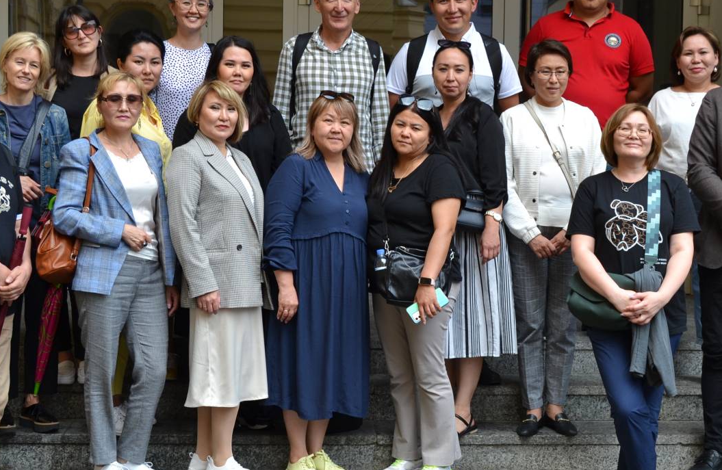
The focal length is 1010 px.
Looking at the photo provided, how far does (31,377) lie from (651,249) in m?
2.77

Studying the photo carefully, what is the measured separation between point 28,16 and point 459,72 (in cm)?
400

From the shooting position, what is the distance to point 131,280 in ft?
13.8

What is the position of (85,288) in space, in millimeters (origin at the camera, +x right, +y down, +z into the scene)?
(-1116, 216, 4109)

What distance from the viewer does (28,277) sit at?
4.14m

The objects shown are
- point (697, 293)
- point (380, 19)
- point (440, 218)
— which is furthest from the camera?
point (380, 19)

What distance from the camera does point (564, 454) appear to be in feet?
15.4

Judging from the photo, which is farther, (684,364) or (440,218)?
(684,364)

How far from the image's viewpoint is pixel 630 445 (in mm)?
4052

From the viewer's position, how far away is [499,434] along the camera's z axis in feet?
15.4

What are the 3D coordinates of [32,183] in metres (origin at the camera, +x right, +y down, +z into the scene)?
(-1.45, -0.23, 4.48)

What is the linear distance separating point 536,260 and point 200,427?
5.60 ft

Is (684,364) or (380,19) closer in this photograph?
(684,364)

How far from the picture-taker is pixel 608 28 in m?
5.37

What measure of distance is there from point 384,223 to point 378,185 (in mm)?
170

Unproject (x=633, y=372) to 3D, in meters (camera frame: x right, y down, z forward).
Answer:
(1.10, 0.55, 4.06)

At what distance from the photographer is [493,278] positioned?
182 inches

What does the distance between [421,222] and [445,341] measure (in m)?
0.60

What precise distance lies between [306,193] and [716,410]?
2.06 metres

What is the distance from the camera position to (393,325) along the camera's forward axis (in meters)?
4.36

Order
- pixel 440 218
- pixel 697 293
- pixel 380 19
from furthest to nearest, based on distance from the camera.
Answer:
1. pixel 380 19
2. pixel 697 293
3. pixel 440 218

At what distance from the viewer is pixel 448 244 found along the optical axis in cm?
420

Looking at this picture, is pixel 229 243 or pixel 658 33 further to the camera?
pixel 658 33
